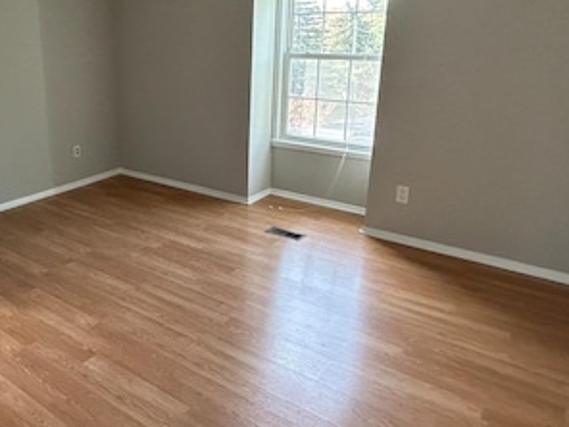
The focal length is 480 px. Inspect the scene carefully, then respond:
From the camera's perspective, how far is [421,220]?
3.64 metres

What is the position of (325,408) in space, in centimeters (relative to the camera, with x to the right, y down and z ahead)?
(13, 78, 214)

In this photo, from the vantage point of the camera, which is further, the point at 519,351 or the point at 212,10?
the point at 212,10

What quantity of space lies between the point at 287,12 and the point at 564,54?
198 cm

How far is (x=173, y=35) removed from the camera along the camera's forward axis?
13.4ft

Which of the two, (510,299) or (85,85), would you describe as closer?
(510,299)

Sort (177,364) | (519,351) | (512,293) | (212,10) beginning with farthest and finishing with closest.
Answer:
(212,10) > (512,293) > (519,351) > (177,364)

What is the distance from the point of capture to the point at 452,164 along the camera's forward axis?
3.43 metres

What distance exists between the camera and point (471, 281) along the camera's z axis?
3.30m

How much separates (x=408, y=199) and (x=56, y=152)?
3032 millimetres

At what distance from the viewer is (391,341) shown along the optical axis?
2630 mm

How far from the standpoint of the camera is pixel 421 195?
3.58m

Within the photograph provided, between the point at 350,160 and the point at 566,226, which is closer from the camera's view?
the point at 566,226

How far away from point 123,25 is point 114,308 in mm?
2985

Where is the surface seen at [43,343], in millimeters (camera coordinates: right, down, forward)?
(-1215, 649, 2244)

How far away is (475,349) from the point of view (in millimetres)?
2649

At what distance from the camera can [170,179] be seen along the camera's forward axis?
4.64 m

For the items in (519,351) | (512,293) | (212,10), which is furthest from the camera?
(212,10)

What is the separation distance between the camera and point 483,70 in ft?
10.4

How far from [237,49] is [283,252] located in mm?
1720

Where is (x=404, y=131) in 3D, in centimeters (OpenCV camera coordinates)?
(75, -58, 351)

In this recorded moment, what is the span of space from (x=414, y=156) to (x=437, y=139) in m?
0.18

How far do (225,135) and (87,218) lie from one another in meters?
1.40
